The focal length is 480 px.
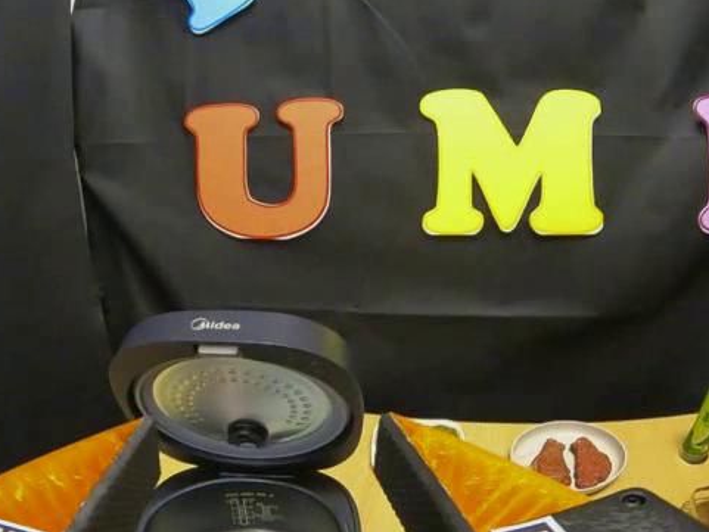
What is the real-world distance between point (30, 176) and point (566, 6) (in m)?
1.129

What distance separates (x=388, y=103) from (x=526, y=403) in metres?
0.714

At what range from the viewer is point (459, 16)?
2.445ft

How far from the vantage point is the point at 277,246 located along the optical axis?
2.942ft

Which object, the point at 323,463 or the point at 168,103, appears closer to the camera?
the point at 323,463

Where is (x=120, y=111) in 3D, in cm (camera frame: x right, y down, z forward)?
(-49.4, -37.2, 86.0)

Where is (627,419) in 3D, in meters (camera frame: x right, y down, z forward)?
(0.597, 0.383, 0.844)

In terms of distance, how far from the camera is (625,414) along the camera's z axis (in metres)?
0.843

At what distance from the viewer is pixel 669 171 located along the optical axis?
73.4 centimetres

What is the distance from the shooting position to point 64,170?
0.839 metres

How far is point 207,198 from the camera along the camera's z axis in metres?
0.899

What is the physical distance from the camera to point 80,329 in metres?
0.904

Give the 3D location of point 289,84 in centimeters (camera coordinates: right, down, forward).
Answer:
(-11.8, -39.5, 83.5)

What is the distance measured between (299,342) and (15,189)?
780mm

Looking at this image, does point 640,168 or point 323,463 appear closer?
point 323,463

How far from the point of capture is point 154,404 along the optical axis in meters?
0.396

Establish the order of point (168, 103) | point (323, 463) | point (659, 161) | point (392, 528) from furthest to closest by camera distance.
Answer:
point (168, 103)
point (659, 161)
point (392, 528)
point (323, 463)

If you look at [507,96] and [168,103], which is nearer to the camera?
[507,96]

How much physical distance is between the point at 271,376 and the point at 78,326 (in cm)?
75.3

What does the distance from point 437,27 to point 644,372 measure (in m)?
0.871

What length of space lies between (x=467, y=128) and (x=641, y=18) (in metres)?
0.471

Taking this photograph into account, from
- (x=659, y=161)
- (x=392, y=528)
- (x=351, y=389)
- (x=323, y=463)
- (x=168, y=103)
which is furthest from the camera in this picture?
(x=168, y=103)

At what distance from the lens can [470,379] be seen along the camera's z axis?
881 mm
